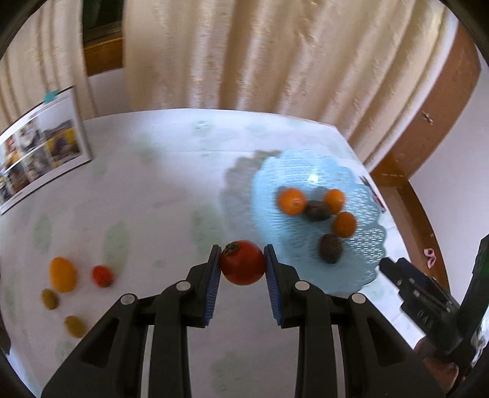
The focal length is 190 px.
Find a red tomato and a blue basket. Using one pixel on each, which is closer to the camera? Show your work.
Red tomato: at (243, 265), depth: about 10.5 cm
Blue basket: at (294, 238), depth: about 25.1 cm
Compare the depths: 10.5 < 25.1
Closer to the camera: red tomato
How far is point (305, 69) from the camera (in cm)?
44.1
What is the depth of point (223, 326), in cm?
17.5
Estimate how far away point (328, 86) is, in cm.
57.6
